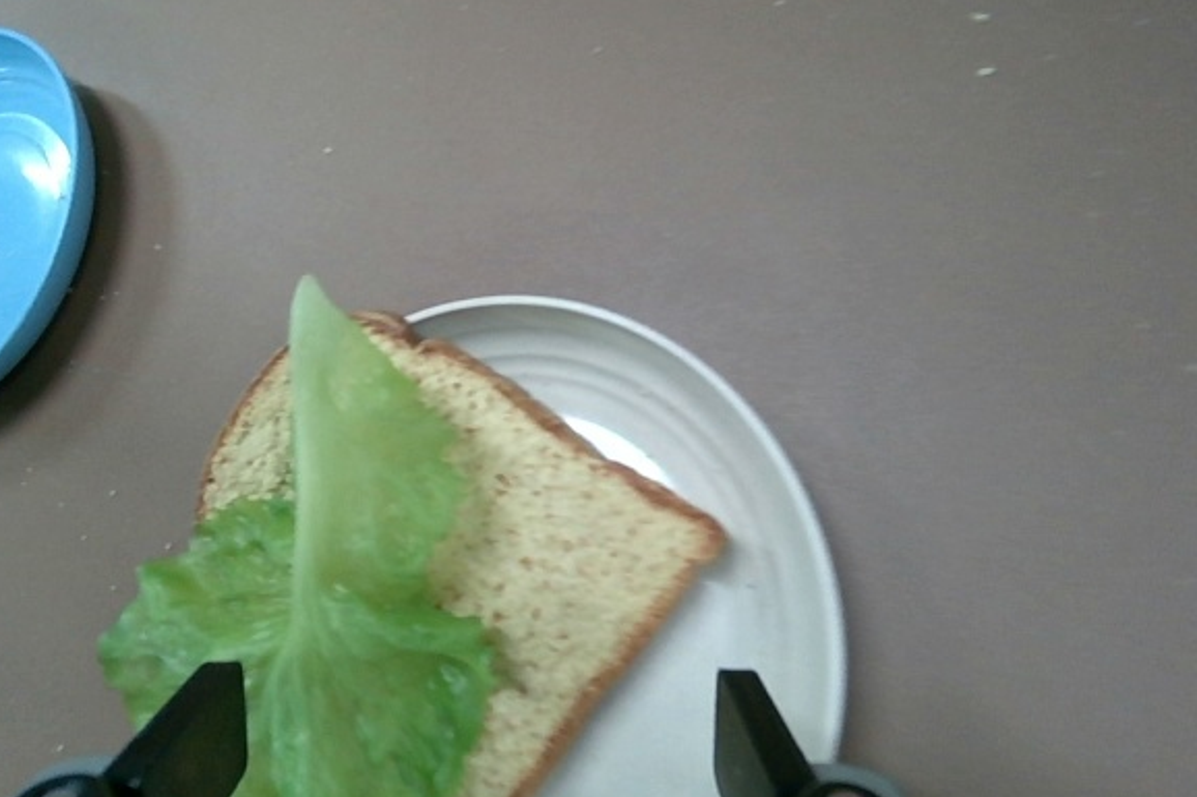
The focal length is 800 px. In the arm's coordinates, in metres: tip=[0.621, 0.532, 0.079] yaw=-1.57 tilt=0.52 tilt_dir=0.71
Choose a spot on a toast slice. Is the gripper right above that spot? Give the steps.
Toast slice: pixel (572, 555)
Spot straight below the gripper: (577, 668)
Gap right in the image: about 0.000 m
Gap up in the image: about 0.030 m
Image right, in the arm's axes = (cos(yaw), sin(yaw)) = (cos(-1.57), sin(-1.57)) = (0.001, -1.000)
Image up, in the arm's axes = (-sin(yaw), cos(yaw)) = (1.000, 0.001)
Move = gap right * image right + gap up * image up = 0.000 * (0.001, -1.000) + 0.030 * (1.000, 0.001) = (0.030, 0.000) m
New position = tip + move = (0.621, 0.532) + (0.030, 0.000) = (0.651, 0.532) m
Length of the move = sqrt(0.030^2 + 0.000^2) = 0.030 m
Lined up (within 0.02 m)? 0.030 >= 0.02, so no
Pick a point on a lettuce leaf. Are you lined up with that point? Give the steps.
Lettuce leaf: pixel (365, 680)
Spot straight below the gripper: (577, 668)
Gap right in the image: about -0.052 m
Gap up in the image: about -0.002 m
Image right, in the arm's axes = (cos(yaw), sin(yaw)) = (cos(-1.57), sin(-1.57)) = (0.001, -1.000)
Image up, in the arm's axes = (-sin(yaw), cos(yaw)) = (1.000, 0.001)
Move = gap right * image right + gap up * image up = -0.052 * (0.001, -1.000) + (-0.002) * (1.000, 0.001) = (-0.002, 0.052) m
New position = tip + move = (0.621, 0.532) + (-0.002, 0.052) = (0.619, 0.584) m
Length of the move = sqrt((-0.002)^2 + 0.052^2) = 0.052 m
Lined up (within 0.02 m)? 0.052 >= 0.02, so no
